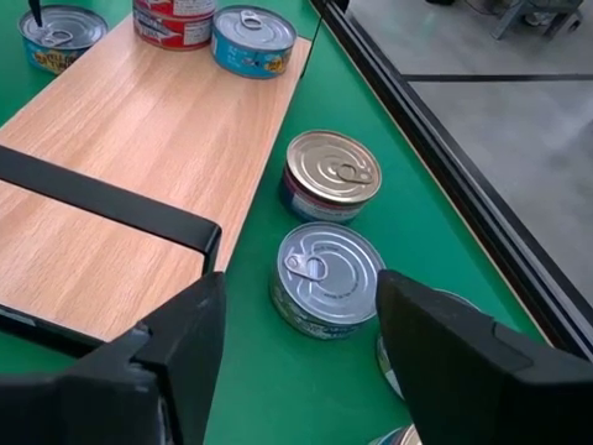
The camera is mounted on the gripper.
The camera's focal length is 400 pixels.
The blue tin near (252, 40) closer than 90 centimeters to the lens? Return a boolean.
True
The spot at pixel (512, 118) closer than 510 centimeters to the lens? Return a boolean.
True
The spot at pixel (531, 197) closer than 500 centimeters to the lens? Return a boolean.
True
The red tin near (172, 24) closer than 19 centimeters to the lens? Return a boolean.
False
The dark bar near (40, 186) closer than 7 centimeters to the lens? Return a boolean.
False
